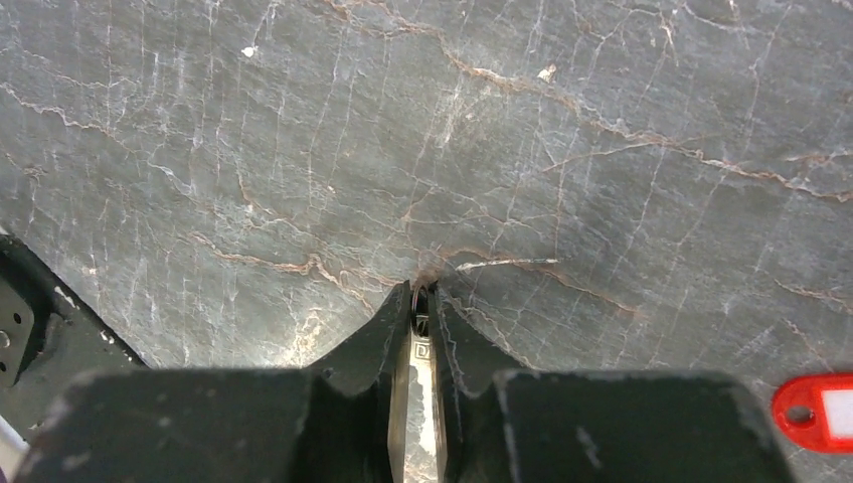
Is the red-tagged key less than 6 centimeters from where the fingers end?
No.

